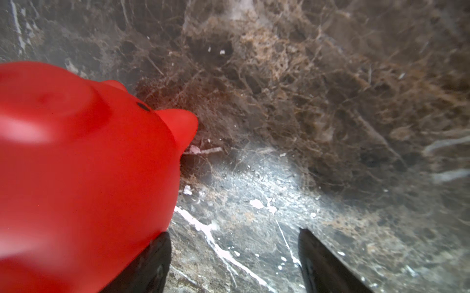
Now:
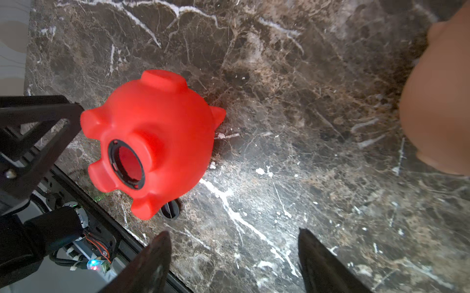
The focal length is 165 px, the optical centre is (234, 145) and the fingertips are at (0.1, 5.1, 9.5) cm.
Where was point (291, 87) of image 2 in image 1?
[311, 67]
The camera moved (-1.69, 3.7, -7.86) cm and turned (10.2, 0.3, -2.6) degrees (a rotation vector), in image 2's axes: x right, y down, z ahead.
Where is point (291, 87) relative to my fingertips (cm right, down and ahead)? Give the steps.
Match in image 1: (311, 67)
Lens distortion: small
Without the rotation = (311, 67) rotated by (-10.2, -0.3, 2.6) degrees = (308, 104)
Disparity in x = 308 - 291 = 17 px
Pixels from centre = 308 - 234 = 74 px
Depth = (focal length * move right - pixels from centre * move ahead) / disparity = (165 * (-1.69) - 74 * (-7.86)) / 17 = (-278.85 - (-581.64)) / 17 = 302.79 / 17 = 17.8 cm
Right of the camera ~ 6.2 cm
Down from the camera ~ -5.9 cm
From the fingertips = (right, down, depth) - fingertips = (6.2, -5.9, 17.8) - (0.1, 5.1, 9.5) = (6.1, -11.0, 8.3) cm
Is that point where the fingertips would close? no
